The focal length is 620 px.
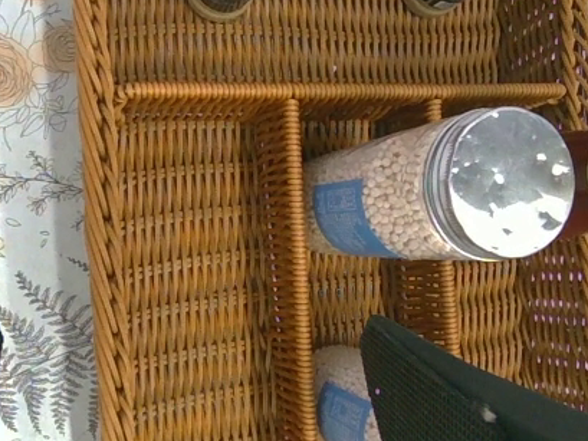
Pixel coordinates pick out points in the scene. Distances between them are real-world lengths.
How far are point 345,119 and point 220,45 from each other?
8.7 centimetres

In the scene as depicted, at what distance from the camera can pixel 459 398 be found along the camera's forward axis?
0.103 m

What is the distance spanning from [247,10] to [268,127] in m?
0.077

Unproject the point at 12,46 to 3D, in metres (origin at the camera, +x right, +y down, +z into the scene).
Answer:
(-0.154, -0.096, 0.321)

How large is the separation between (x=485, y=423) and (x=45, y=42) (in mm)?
313

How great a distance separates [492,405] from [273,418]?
0.931 feet

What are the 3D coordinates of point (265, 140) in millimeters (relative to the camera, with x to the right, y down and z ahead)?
(-17, -45, 349)

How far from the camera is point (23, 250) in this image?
12.49 inches

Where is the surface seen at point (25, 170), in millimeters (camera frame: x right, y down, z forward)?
(-146, -28, 320)

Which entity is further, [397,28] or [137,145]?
[397,28]

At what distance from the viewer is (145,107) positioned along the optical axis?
307 millimetres

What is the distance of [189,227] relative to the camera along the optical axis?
346 millimetres

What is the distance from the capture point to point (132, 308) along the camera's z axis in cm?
33.0

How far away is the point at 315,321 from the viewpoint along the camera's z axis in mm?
377

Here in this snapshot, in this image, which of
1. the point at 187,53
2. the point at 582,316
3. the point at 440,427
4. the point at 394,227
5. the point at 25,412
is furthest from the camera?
the point at 582,316

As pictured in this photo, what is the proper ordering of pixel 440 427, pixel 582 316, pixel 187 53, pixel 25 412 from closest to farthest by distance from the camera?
pixel 440 427
pixel 25 412
pixel 187 53
pixel 582 316

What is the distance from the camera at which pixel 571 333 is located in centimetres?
39.9

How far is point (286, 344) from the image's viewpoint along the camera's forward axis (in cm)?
33.4

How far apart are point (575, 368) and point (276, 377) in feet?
0.596

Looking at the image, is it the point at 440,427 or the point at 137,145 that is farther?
the point at 137,145

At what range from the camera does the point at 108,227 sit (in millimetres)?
278

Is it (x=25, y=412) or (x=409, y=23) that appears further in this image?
(x=409, y=23)

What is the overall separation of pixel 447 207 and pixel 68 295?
20.5cm
